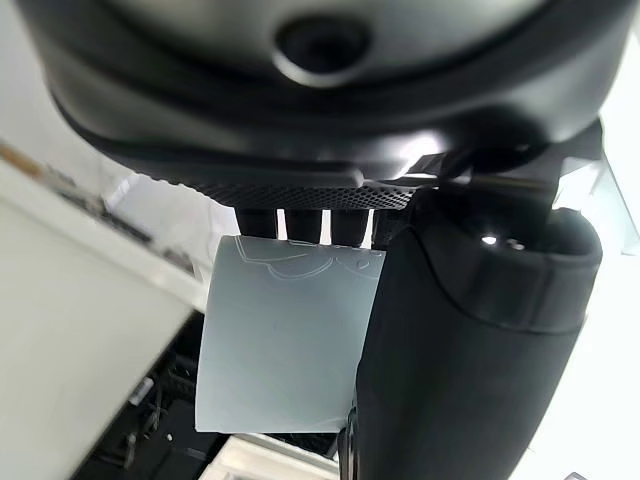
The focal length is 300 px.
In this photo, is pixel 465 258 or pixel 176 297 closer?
pixel 465 258

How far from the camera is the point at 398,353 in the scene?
0.070 meters

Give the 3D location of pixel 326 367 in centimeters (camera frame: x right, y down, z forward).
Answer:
(-0.2, 3.6, 9.5)

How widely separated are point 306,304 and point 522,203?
67 millimetres

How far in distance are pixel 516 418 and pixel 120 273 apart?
69.0 cm

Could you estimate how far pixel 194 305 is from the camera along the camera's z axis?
650mm

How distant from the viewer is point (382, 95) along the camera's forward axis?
0.158 ft

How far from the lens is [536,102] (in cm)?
4.8

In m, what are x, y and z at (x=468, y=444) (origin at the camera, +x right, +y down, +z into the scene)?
(0.030, 0.043, 0.067)

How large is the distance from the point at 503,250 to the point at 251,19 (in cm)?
5.1

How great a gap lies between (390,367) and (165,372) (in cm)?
72.1

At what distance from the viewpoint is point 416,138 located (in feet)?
0.168

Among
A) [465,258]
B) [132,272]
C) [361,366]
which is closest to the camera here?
[465,258]

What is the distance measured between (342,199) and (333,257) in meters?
0.028

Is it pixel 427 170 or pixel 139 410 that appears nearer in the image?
pixel 427 170

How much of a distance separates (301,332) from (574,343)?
6.9 cm

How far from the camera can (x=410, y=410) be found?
0.069m

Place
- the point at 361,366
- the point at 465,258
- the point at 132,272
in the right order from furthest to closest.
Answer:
the point at 132,272 > the point at 361,366 > the point at 465,258

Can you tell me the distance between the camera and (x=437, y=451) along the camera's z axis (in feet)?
0.227

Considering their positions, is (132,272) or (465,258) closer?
(465,258)

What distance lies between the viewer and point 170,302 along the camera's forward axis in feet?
2.077

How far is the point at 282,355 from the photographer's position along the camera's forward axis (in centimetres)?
9.5

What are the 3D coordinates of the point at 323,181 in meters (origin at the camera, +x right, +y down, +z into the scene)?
(-0.002, -0.014, 0.062)
